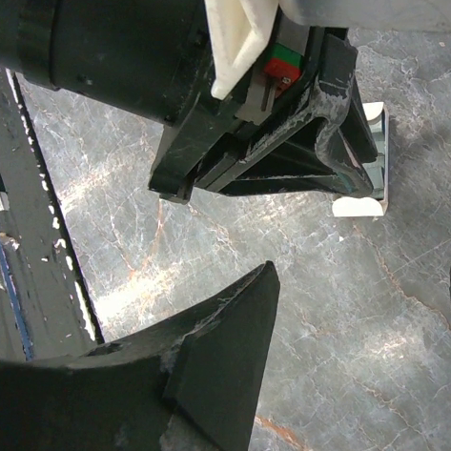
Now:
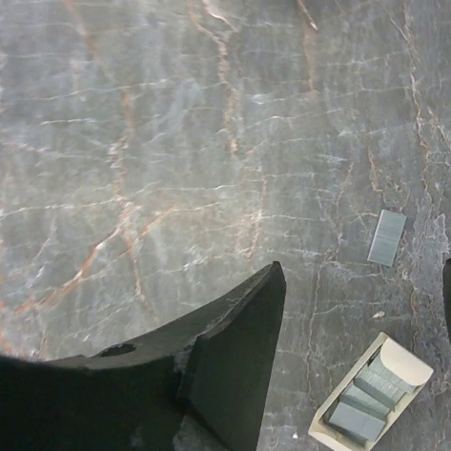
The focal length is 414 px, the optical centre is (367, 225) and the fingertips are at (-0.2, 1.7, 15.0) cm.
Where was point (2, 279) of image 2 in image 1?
[127, 255]
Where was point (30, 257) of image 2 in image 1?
[134, 231]
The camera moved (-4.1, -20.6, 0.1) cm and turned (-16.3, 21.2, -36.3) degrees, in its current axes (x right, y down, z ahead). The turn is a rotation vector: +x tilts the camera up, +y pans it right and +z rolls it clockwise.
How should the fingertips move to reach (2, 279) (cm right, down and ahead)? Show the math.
In image 1: (127, 255)
Lens distortion: small
With the camera's turn undone = (127, 255) rotated by (16.3, -21.2, 36.3) degrees = (-84, -157)
Disparity in y = -157 - 279 = -436 px
Pixels from centre = -157 - 225 = -382 px
Depth = (focal length * move down - pixels from centre * move ahead) / disparity = (414 * (-20.6) - (-382) * 0.1) / (-436) = (-8528.4 - (-38.2)) / (-436) = -8490.2 / (-436) = 19.5 cm
Right of the camera ≈ -17.4 cm
Down from the camera ≈ 2.6 cm
Offset = (right, down, depth) - fingertips = (-17.4, 2.6, 19.5) - (-0.2, 1.7, 15.0) = (-17.2, 0.9, 4.5) cm
Between the fingers? no
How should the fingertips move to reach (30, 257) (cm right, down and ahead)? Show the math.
In image 1: (134, 231)
Lens distortion: small
With the camera's turn undone = (134, 231) rotated by (16.3, -21.2, 36.3) degrees = (-55, -180)
Disparity in y = -180 - 257 = -437 px
Pixels from centre = -180 - 225 = -405 px
Depth = (focal length * move down - pixels from centre * move ahead) / disparity = (414 * (-20.6) - (-405) * 0.1) / (-437) = (-8528.4 - (-40.5)) / (-437) = -8487.9 / (-437) = 19.4 cm
Right of the camera ≈ -16.0 cm
Down from the camera ≈ 1.5 cm
Offset = (right, down, depth) - fingertips = (-16.0, 1.5, 19.4) - (-0.2, 1.7, 15.0) = (-15.8, -0.2, 4.4) cm
Between the fingers? no
